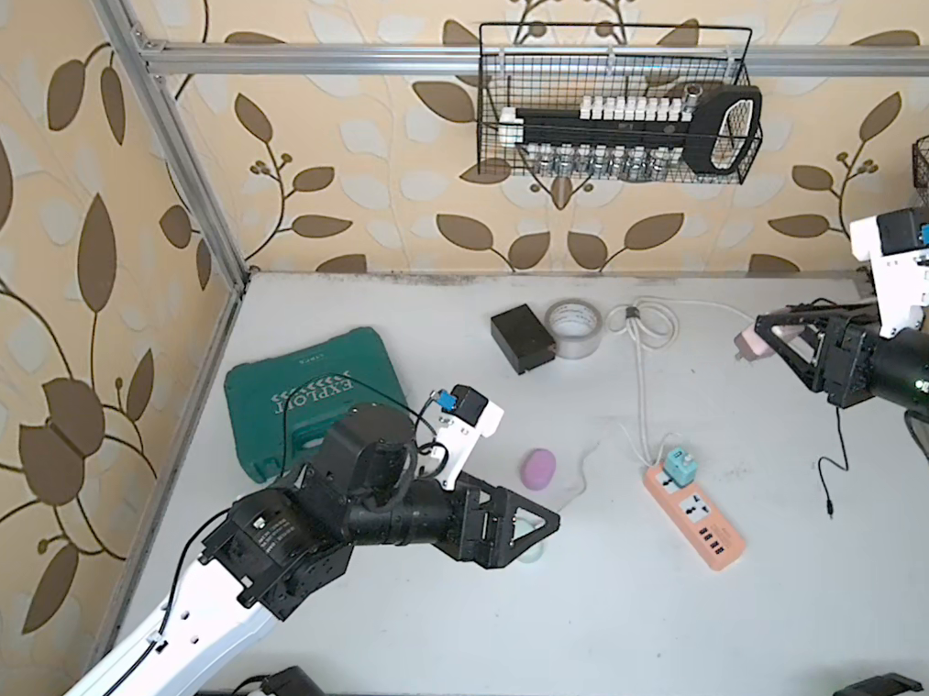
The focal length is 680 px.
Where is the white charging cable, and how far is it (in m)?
(617, 444), 0.998 m
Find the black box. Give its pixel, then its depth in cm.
(528, 344), 107.9 cm
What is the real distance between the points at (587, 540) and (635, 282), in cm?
49.9
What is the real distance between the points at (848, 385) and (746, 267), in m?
0.806
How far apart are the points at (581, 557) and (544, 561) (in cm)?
5.1
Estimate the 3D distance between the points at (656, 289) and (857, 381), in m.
0.728
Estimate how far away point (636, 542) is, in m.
0.914
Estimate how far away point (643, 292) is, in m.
1.208
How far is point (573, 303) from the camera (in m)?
1.137
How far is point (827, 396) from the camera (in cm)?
50.4
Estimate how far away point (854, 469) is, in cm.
72.9
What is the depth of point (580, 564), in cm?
89.3
